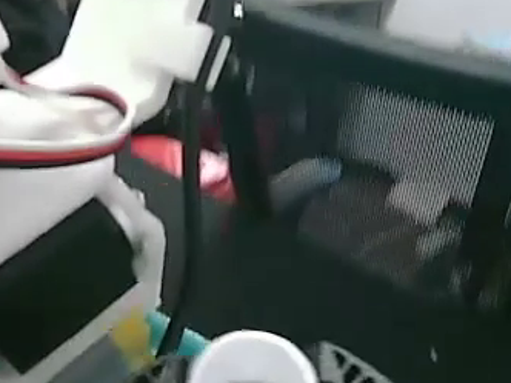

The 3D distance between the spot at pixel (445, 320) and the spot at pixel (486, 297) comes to 36 mm.
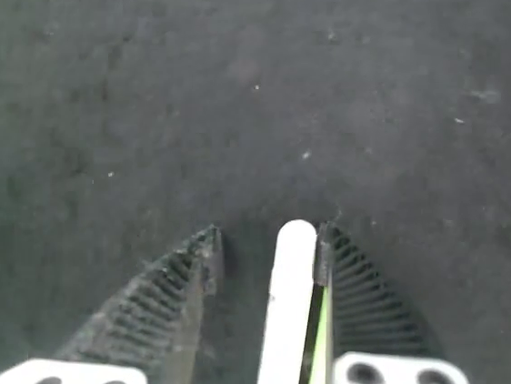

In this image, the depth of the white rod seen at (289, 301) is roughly 128 mm.
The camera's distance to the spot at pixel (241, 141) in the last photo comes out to 133 mm.
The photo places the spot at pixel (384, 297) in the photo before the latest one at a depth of 526 mm.
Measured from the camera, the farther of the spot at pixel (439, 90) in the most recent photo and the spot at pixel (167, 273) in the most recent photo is the spot at pixel (439, 90) in the most recent photo.
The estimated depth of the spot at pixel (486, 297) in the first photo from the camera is 506 mm.
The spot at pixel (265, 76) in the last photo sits 126 mm from the camera.
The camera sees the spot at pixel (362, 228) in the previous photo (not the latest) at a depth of 563 mm.
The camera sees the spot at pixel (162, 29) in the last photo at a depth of 123 mm.
